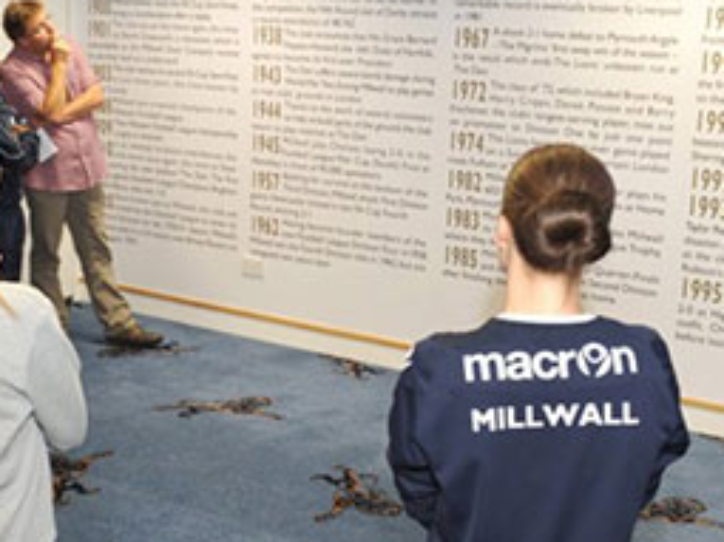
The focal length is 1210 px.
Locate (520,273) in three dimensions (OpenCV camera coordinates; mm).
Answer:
(239, 4, 1863)

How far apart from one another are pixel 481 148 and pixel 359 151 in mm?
619

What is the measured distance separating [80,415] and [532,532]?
84 cm

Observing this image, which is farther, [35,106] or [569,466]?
[35,106]

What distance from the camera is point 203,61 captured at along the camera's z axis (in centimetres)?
600

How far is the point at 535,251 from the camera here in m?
1.83

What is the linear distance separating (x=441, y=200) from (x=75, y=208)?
5.76 feet

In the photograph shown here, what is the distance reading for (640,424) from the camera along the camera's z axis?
1810 mm

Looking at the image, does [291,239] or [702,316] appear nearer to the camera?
[702,316]

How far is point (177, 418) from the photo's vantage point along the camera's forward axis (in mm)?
4922

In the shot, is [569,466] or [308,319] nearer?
[569,466]

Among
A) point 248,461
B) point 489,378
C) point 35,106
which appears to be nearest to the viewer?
point 489,378

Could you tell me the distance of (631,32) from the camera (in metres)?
4.98

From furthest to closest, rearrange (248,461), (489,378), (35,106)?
1. (35,106)
2. (248,461)
3. (489,378)

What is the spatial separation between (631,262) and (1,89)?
292 cm

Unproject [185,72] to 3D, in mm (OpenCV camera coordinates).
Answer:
(-894, -1009, 6065)

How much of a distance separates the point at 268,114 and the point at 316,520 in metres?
2.46

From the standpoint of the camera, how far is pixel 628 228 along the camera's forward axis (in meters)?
5.15

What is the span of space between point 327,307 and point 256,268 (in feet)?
1.44

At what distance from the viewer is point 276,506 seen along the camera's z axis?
13.6 ft

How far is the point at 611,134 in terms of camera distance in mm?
5106

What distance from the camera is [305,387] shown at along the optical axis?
5.44 m

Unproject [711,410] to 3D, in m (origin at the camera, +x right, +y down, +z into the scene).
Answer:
(1.42, 0.57, 5.13)
